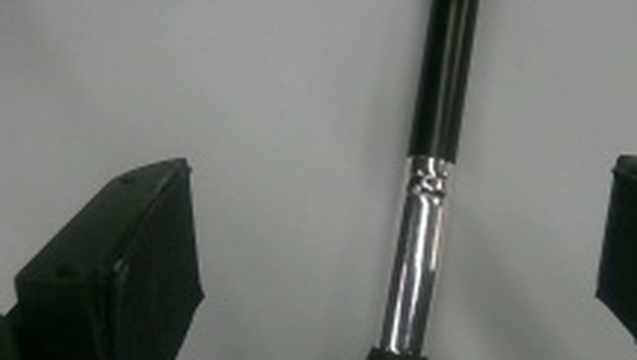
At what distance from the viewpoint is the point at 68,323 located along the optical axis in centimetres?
7.1

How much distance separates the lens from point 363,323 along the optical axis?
15.6 cm

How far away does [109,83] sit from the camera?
0.574ft

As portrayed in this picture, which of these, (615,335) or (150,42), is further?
(150,42)

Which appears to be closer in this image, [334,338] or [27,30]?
[334,338]

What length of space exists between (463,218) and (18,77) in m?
0.125

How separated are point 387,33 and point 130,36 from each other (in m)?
0.069

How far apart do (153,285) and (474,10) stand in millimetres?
111

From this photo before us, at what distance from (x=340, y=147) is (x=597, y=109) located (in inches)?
2.59

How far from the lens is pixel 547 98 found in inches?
6.29

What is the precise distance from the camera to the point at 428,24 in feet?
0.546

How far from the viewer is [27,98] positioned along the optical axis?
0.177 m

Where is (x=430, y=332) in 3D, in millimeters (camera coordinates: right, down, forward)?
(27, 36, 149)

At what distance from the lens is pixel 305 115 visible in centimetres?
16.7

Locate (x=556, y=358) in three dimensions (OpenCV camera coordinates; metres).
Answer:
(0.058, 0.043, 0.149)

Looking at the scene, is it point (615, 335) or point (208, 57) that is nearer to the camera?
point (615, 335)

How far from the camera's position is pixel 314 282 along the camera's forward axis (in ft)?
0.522
